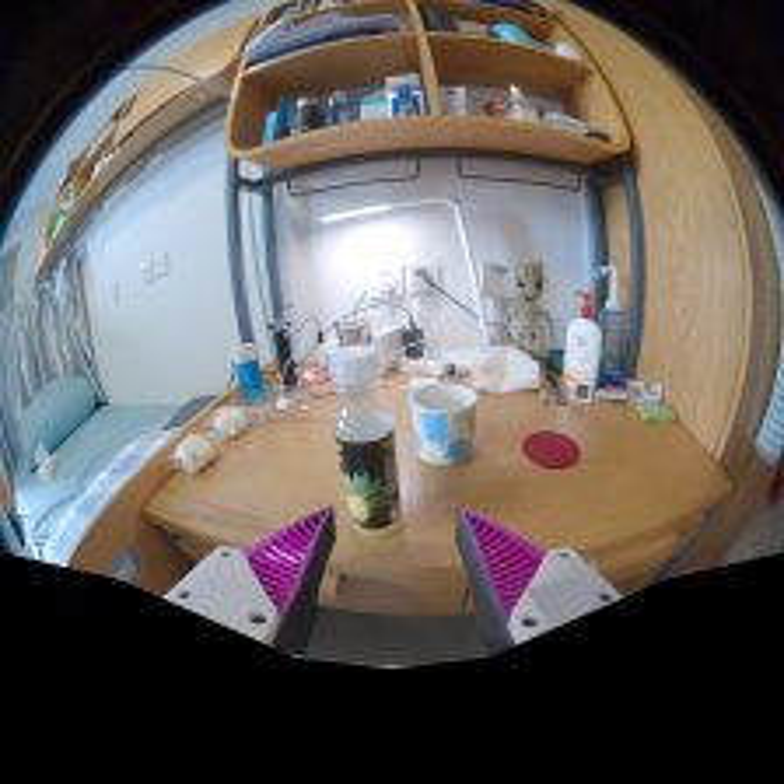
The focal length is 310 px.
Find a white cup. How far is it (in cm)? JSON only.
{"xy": [442, 414], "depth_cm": 35.2}
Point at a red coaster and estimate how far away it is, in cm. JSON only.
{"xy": [547, 449], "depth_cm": 40.6}
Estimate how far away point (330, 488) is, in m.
0.376
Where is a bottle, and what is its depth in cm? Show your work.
Location: (362, 425)
Opposite edges: (338, 442), (393, 438)
Span in the image = sqrt((393 - 338)^2 + (442 - 438)^2) = 55 px
Real span: about 4.4 cm
Depth = focal length * real span / span in the image = 310 * 4.4 / 55 = 24.8 cm
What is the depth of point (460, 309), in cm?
74.6
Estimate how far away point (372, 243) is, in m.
0.708
